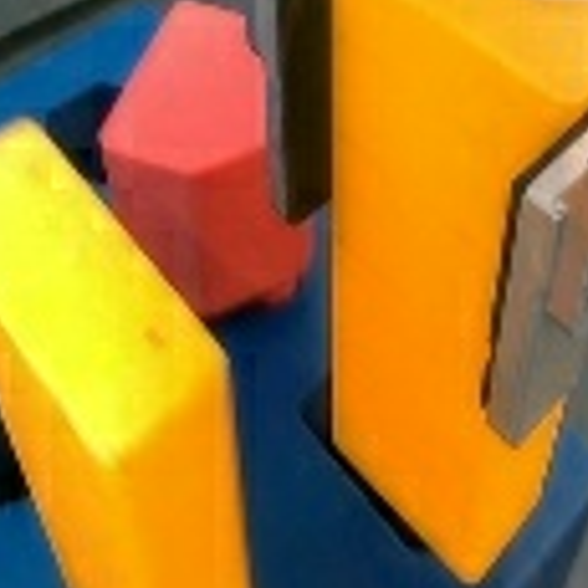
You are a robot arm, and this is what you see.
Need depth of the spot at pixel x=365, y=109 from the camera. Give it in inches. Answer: 5.6 inches
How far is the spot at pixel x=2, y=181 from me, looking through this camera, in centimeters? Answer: 12.8 centimeters
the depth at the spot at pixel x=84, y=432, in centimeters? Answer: 10.3 centimeters
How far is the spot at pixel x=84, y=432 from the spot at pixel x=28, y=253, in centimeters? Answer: 2.7 centimeters
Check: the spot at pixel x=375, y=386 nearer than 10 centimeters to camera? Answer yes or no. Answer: no
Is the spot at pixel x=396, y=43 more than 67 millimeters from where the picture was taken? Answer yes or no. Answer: yes
